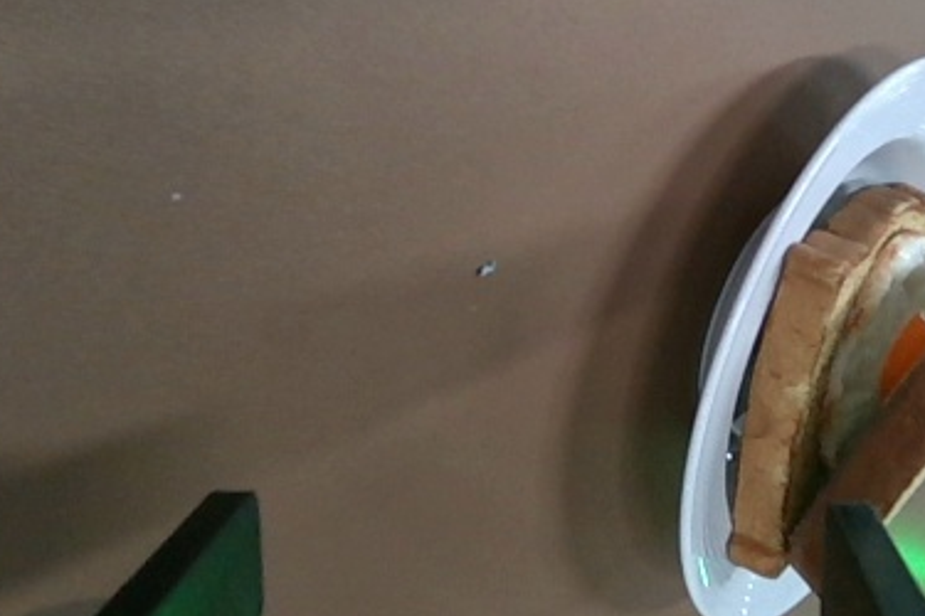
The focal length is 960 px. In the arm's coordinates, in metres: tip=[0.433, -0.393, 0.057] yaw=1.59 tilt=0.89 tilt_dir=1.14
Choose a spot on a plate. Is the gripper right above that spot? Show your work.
Plate: at (921, 131)
Spot straight below the gripper: (320, 399)
Error right in the picture ≈ 0.227 m
Error up in the picture ≈ 0.001 m
Picture right, in the arm's axes = (cos(yaw), sin(yaw)) = (cos(1.59), sin(1.59)) = (-0.019, 1.000)
Picture up, in the arm's axes = (-sin(yaw), cos(yaw)) = (-1.000, -0.019)
Move = error right * picture right + error up * picture up = 0.227 * (-0.019, 1.000) + 0.001 * (-1.000, -0.019) = (-0.005, 0.227) m
Goal = tip + move = (0.433, -0.393) + (-0.005, 0.227) = (0.428, -0.166) m
Distance to move = sqrt((-0.005)^2 + 0.227^2) = 0.227 m
Lined up (within 0.02 m)? 0.227 >= 0.02, so no
